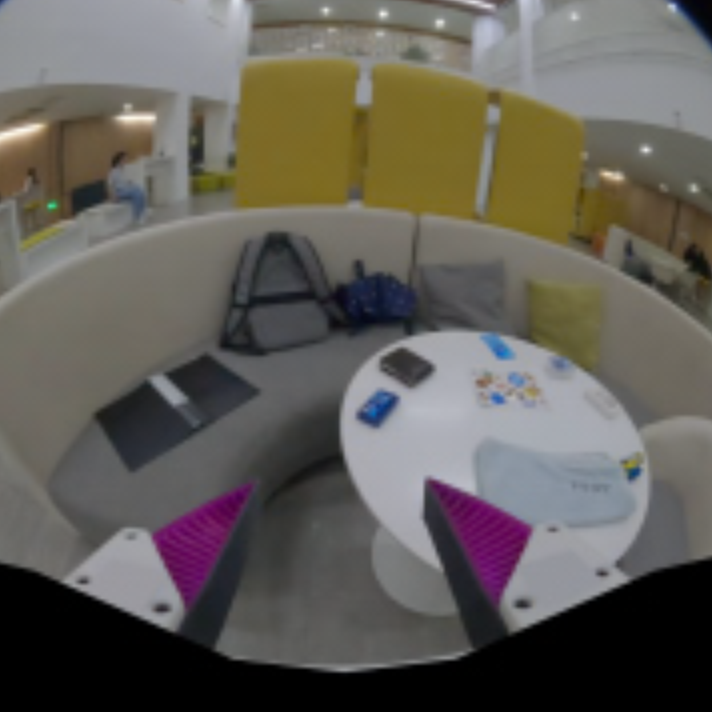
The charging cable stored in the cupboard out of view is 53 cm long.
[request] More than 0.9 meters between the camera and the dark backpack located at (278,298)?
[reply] yes
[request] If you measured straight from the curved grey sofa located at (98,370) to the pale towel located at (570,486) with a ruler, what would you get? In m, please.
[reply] 1.31 meters
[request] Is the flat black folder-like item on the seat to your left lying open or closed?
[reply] Lying open
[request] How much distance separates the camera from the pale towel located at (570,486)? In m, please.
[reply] 0.57 meters
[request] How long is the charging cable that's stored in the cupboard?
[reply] The charging cable is 53 cm long.
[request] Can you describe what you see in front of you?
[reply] A curved booth sofa with bags and cushions on it surrounds a round white table holding small items and a pale blue cloth, in a large indoor space with a few people in the background.
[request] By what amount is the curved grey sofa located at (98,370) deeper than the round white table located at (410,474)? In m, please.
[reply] 0.28 meters
